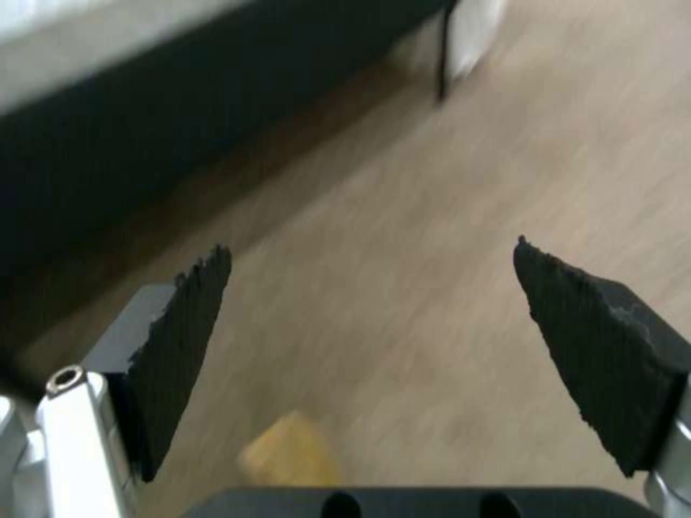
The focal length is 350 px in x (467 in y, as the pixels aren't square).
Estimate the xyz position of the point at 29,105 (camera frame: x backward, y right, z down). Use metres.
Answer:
(-0.399, -0.369, -0.131)

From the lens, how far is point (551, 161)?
69.9cm

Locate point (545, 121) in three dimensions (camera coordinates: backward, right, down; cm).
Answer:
(-76.2, 43.8, -22.2)

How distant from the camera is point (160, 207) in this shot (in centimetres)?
80.9

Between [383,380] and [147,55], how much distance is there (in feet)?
1.525

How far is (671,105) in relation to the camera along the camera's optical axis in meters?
0.735

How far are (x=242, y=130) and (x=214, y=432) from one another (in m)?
0.359

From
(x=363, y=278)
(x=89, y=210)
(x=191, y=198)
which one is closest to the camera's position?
(x=89, y=210)

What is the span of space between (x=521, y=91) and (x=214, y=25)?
0.705 m

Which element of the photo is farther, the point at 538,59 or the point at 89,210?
the point at 538,59

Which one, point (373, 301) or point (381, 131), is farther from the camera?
point (381, 131)

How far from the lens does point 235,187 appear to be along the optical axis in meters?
0.815

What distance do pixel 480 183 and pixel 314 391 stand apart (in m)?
0.445

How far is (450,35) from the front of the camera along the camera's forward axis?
0.760 meters

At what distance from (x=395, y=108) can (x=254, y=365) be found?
1.918 feet

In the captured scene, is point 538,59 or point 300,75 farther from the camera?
point 538,59

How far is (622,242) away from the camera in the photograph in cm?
58.0

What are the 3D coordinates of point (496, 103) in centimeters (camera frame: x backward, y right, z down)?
(-82.1, 35.5, -27.2)

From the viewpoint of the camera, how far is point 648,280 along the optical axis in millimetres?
540

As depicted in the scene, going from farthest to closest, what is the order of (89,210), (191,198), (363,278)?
(191,198)
(363,278)
(89,210)

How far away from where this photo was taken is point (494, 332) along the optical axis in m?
0.531

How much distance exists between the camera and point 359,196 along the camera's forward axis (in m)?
0.725

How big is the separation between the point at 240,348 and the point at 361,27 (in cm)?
46.7
